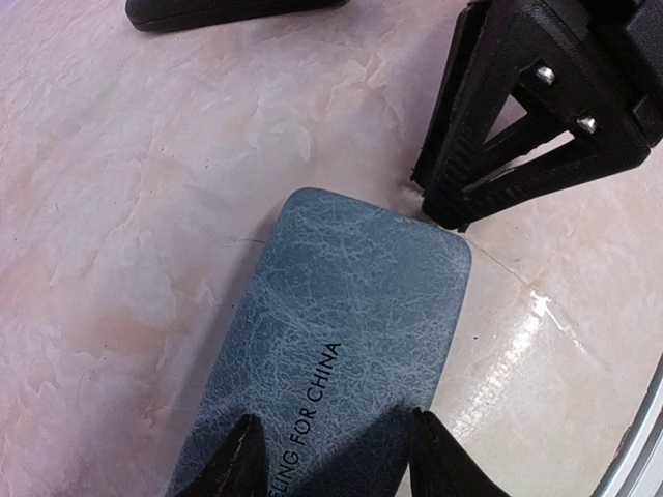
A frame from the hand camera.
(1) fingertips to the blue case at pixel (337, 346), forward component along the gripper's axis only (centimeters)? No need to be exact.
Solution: 2
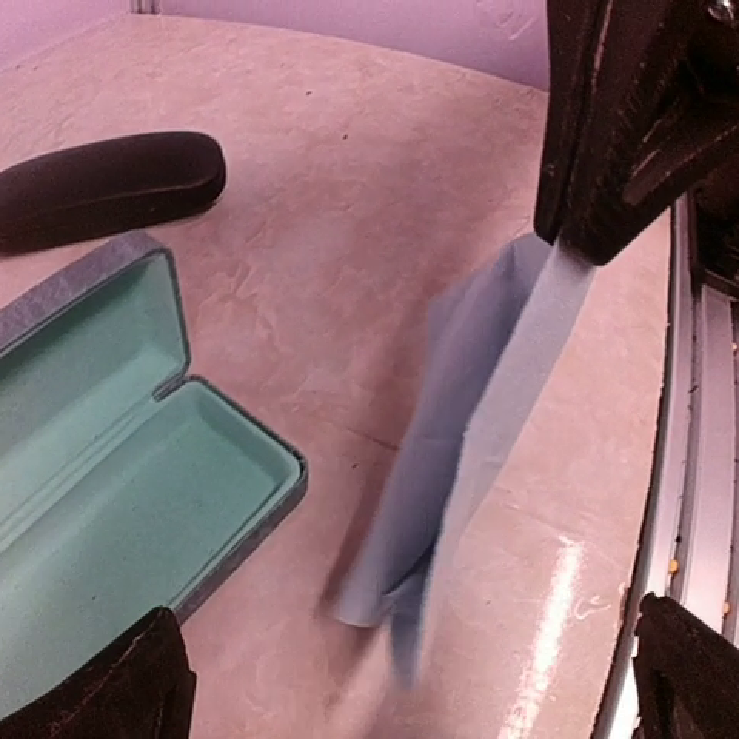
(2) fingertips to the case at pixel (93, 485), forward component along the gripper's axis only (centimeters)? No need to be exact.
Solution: 8
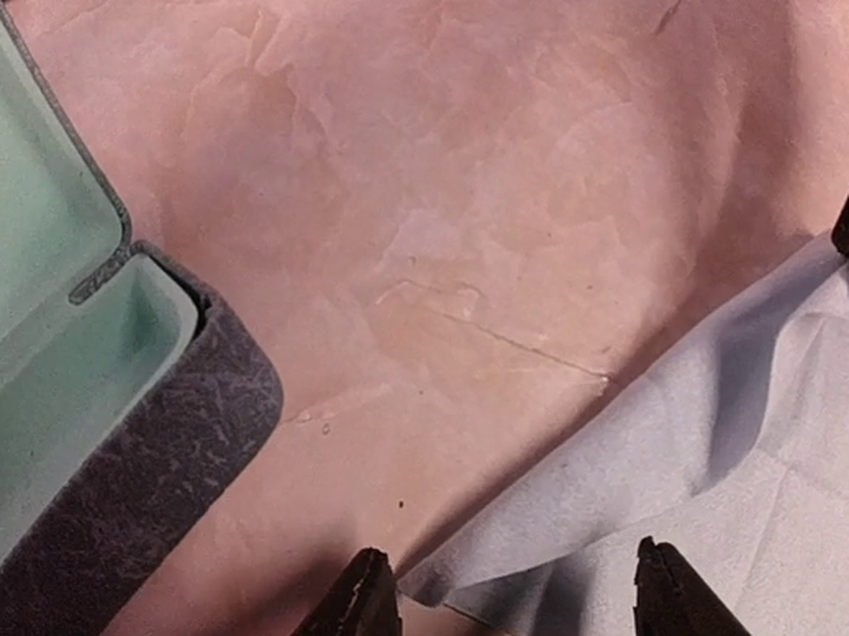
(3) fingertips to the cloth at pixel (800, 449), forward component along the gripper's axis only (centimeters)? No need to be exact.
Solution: 4
